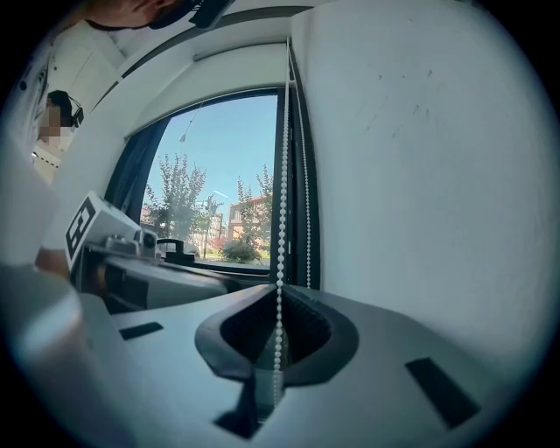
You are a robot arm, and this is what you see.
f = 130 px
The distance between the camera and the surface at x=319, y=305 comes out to 2.7 inches.
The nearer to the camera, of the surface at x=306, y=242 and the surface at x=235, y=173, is the surface at x=306, y=242.
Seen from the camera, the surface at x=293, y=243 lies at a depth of 9.5 inches.
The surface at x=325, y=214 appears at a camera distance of 7.2 inches.
